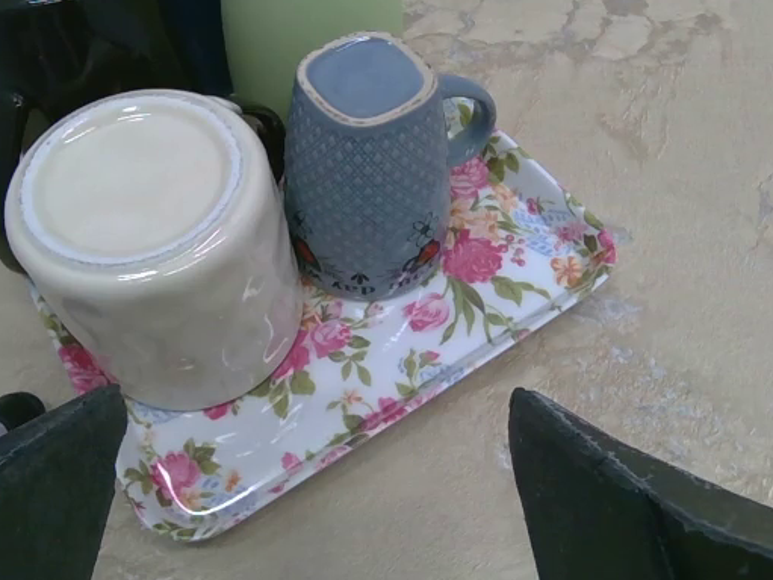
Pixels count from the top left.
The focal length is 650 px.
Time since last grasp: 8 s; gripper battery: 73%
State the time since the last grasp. 8 s
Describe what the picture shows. A cream mug and a grey-blue mug sit upside down on a white tray with pink flowers, with dark gripper fingers at the bottom of the view.
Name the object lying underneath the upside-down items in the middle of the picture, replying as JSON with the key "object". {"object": "floral tray"}
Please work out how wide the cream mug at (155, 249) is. Approximately 7.4 cm
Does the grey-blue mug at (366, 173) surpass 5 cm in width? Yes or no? Yes
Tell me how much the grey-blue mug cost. Can't tell from the photo.
